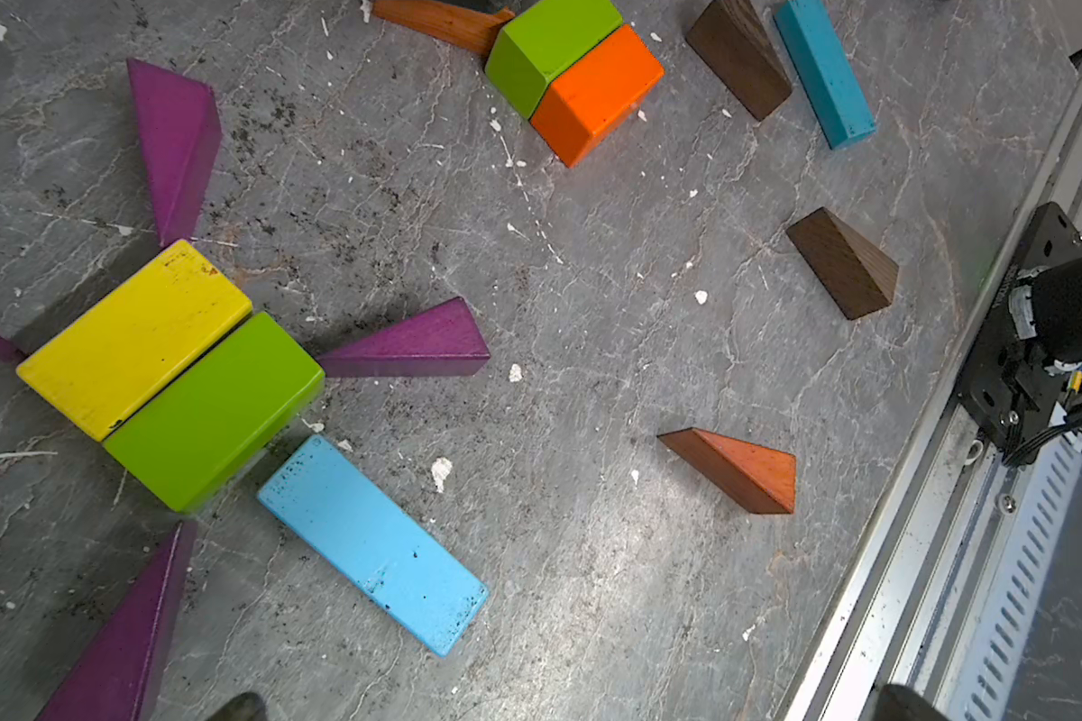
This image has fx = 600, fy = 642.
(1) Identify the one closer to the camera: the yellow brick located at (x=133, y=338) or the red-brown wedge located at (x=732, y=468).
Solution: the yellow brick
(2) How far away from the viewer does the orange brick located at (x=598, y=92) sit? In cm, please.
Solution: approximately 27.7 centimeters
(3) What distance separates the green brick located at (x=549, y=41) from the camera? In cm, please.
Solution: approximately 27.1 centimeters
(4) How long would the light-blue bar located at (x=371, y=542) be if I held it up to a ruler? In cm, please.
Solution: approximately 8.5 centimeters
